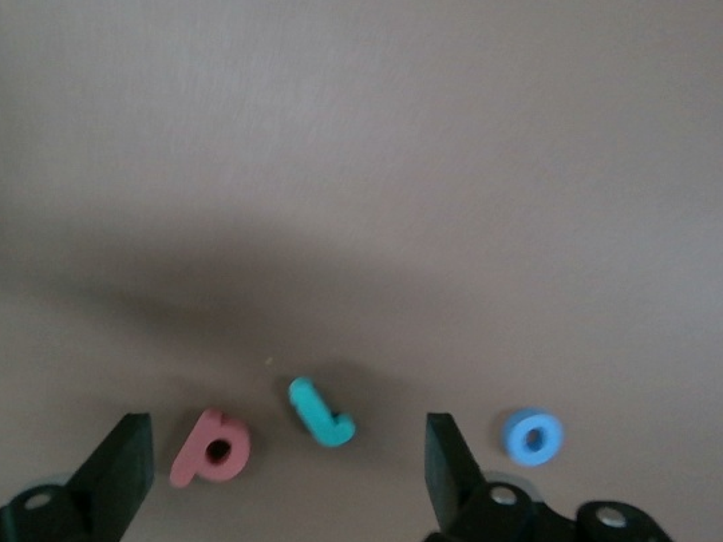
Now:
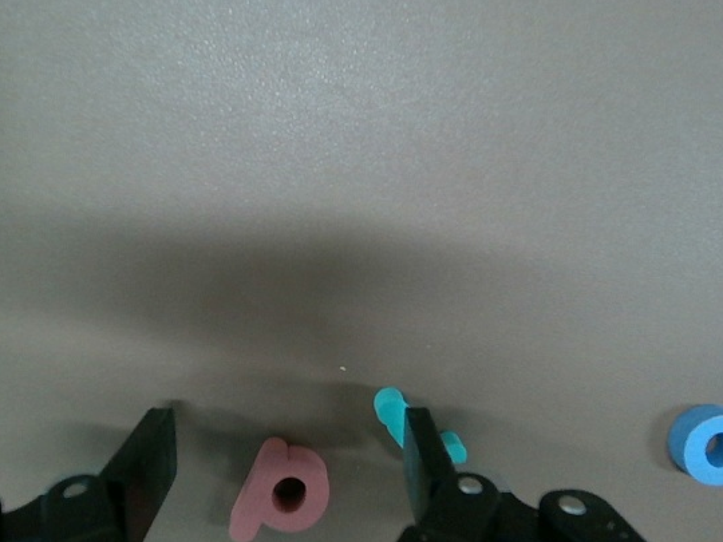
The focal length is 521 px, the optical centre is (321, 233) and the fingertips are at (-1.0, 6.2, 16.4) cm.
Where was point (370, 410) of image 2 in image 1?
[285, 393]
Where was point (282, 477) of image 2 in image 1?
[215, 438]
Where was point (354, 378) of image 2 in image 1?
[277, 367]
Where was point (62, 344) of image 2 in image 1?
[56, 326]
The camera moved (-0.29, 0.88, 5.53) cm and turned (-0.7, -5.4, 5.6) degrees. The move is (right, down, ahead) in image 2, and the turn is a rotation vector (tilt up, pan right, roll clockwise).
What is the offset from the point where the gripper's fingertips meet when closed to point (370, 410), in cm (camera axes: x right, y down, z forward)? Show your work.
Same point in image 1: (285, 393)
Lens distortion: small
Without the rotation = (285, 393) rotated by (0.7, 5.4, -5.6) degrees = (350, 386)
Parallax in y = 386 - 410 = -24 px
Pixels from centre = 386 - 233 = 153 px
Depth = (focal length * move down - pixels from centre * move ahead) / parallax = (521 * 0.88 - 153 * 5.53) / (-24) = (458.48 - 846.09) / (-24) = -387.61 / (-24) = 16.2 cm
Right of the camera = (x - centre x) * depth / focal length = (370 - 321) * 16.2 / 521 = 1.5 cm
Down from the camera = (y - centre y) * depth / focal length = (410 - 233) * 16.2 / 521 = 5.5 cm
Offset = (right, down, depth) - fingertips = (1.5, 5.5, 16.2) - (-1.0, 6.2, 16.4) = (2.5, -0.7, -0.2) cm
If I closed now, would that point be between the fingertips? maybe
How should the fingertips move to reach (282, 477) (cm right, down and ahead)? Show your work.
Same point in image 1: (215, 438)
Lens distortion: small
Without the rotation = (215, 438) rotated by (0.7, 5.4, -5.6) degrees = (285, 435)
Parallax in y = 435 - 477 = -42 px
Pixels from centre = 435 - 233 = 202 px
Depth = (focal length * move down - pixels from centre * move ahead) / parallax = (521 * 0.88 - 202 * 5.53) / (-42) = (458.48 - 1117.06) / (-42) = -658.58 / (-42) = 15.7 cm
Right of the camera = (x - centre x) * depth / focal length = (282 - 321) * 15.7 / 521 = -1.2 cm
Down from the camera = (y - centre y) * depth / focal length = (477 - 233) * 15.7 / 521 = 7.4 cm
Offset = (right, down, depth) - fingertips = (-1.2, 7.4, 15.7) - (-1.0, 6.2, 16.4) = (-0.2, 1.2, -0.7) cm
If I closed now, would that point be between the fingertips? maybe
